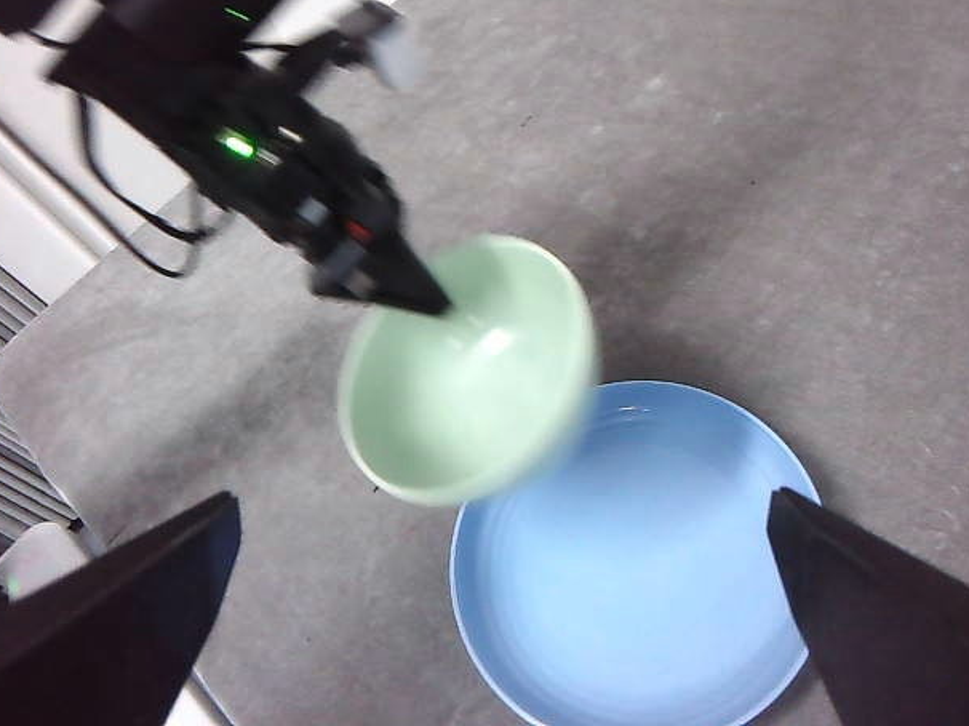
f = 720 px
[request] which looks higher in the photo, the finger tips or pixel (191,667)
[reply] The finger tips
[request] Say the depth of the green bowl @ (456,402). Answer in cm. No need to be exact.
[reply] 40 centimeters
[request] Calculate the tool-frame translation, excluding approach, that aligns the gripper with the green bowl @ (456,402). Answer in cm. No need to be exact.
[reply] 3 centimeters left / 10 centimeters down
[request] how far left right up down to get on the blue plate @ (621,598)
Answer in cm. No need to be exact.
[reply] 6 centimeters right / 19 centimeters down
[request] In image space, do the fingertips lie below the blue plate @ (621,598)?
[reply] No
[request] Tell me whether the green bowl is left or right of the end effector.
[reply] Left
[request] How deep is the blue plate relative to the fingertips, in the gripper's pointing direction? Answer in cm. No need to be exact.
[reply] 20 centimeters
